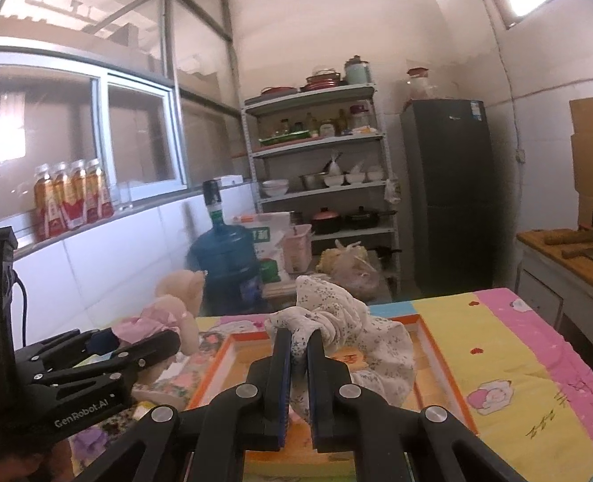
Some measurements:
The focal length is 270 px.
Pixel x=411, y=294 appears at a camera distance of seven feet.
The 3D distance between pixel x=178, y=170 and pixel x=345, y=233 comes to four feet.
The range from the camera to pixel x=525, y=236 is three feet.
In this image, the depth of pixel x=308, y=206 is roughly seven feet.
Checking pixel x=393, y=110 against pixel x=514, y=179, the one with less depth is pixel x=514, y=179.
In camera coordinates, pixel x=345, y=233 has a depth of seven feet.
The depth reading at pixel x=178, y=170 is four feet.
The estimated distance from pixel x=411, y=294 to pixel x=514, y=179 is four feet.
